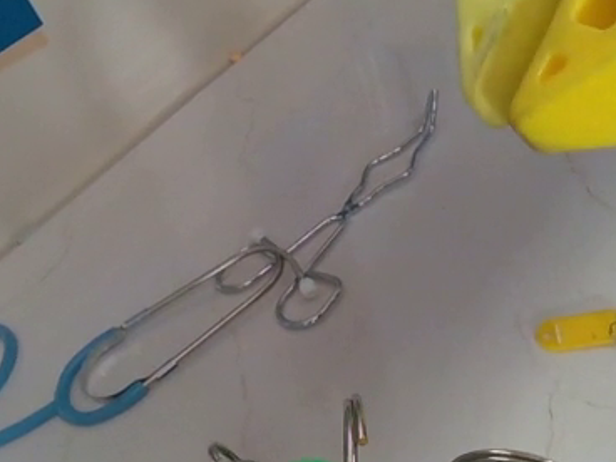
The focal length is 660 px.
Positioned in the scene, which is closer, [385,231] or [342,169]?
[385,231]

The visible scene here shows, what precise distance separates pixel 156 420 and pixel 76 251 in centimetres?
21.7

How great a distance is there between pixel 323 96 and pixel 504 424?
1.275 ft

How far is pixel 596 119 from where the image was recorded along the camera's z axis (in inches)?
4.85

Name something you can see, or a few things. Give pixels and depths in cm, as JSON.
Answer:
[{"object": "blue-tubed stethoscope", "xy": [64, 387], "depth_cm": 43.0}, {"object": "yellow-headed key", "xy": [588, 327], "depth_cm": 34.4}]

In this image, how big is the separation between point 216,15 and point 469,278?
0.499 metres

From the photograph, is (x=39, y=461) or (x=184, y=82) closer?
(x=39, y=461)

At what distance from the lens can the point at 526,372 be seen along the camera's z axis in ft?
1.108

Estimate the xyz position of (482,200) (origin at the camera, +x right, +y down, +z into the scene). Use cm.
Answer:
(12.0, -2.1, 45.0)

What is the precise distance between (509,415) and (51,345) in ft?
1.065

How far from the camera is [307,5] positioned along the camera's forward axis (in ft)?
2.640

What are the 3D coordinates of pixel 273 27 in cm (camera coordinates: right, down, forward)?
(-4.0, -24.3, 81.1)

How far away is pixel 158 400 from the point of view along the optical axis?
40.5cm

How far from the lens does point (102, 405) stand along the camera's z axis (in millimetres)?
414

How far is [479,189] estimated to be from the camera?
1.509 feet

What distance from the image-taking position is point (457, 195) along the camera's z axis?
0.462 meters

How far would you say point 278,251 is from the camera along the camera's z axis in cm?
46.4

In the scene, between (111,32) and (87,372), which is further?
(111,32)
